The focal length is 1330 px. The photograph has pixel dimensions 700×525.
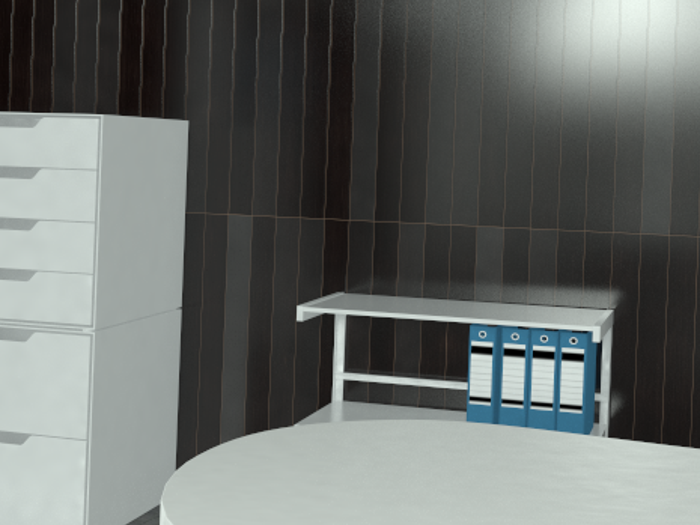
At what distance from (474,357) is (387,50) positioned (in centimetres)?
96

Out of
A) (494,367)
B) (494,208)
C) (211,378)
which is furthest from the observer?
(211,378)

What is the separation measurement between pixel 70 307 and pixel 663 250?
163 cm

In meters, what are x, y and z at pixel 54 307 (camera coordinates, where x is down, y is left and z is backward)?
(0.12, 0.80, -3.60)

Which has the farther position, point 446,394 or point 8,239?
point 446,394

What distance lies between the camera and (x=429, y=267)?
3.92 meters

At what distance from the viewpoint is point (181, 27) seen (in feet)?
13.4

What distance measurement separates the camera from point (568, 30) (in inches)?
148

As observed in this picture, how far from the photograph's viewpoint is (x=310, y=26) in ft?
13.0

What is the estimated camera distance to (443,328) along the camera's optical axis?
12.9 ft

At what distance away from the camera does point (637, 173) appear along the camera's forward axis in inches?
147

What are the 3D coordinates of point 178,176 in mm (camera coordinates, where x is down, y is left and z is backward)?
(-261, 521, -4036)

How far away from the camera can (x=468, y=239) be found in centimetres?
388

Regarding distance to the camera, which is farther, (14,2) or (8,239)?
(14,2)

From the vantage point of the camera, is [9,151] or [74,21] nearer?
[9,151]

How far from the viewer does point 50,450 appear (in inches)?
144

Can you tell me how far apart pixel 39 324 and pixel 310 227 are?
0.86m

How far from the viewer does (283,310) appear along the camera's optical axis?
13.3ft

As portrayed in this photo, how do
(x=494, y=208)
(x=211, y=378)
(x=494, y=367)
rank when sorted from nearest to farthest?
(x=494, y=367), (x=494, y=208), (x=211, y=378)

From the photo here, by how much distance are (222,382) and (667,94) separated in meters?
1.59

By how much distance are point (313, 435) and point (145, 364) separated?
2299 mm

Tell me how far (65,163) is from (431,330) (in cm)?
117

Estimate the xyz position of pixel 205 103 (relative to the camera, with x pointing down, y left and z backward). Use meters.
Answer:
(-0.49, 0.44, -4.07)
